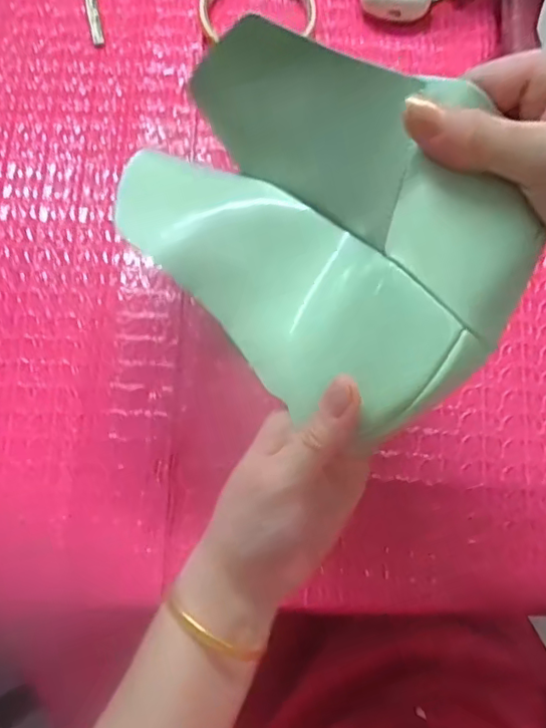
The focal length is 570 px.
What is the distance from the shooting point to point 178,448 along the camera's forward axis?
349 millimetres

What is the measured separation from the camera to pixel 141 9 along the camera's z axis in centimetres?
47.0

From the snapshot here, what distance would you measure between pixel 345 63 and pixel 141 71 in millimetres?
258

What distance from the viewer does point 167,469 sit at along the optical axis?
1.131 feet

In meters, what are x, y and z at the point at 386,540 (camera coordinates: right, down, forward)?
(0.069, 0.108, 0.334)

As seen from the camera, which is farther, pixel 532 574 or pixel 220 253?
pixel 532 574

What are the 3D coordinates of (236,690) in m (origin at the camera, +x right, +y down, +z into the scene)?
(-0.017, 0.148, 0.242)

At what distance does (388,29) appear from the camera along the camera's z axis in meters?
0.473

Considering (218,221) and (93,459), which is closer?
(218,221)

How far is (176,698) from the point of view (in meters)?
0.226

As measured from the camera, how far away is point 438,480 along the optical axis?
1.142ft

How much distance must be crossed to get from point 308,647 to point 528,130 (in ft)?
1.252

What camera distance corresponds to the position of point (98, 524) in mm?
332

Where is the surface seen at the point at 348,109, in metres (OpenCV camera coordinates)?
(0.031, -0.101, 0.244)

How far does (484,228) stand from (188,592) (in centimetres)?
18.6

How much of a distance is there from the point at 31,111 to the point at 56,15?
0.288 feet

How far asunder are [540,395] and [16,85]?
43.0 cm

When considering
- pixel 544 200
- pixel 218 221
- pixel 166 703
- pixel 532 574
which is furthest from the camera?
pixel 532 574

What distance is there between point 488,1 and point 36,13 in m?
0.345

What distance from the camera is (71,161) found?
424 mm

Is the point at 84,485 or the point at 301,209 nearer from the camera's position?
the point at 301,209

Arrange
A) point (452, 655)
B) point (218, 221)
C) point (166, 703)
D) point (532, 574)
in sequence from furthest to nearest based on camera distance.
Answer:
point (452, 655), point (532, 574), point (218, 221), point (166, 703)

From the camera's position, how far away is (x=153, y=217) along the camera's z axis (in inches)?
10.59
